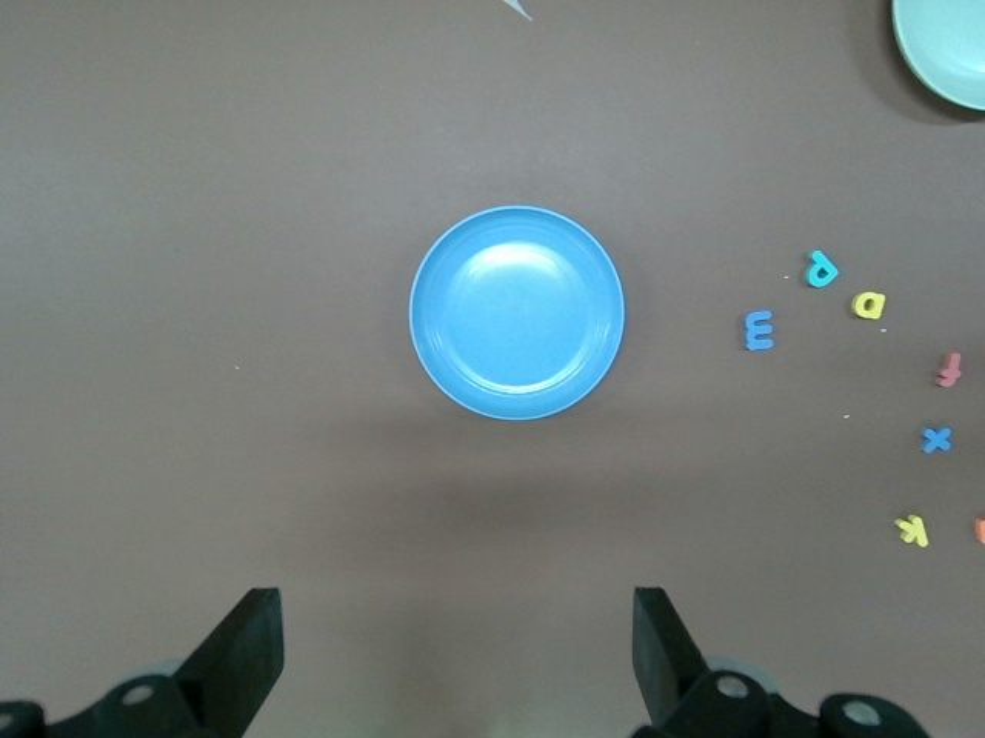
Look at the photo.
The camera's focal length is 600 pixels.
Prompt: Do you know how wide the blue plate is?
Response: 19.6 centimeters.

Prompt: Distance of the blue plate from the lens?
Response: 56.6 centimeters.

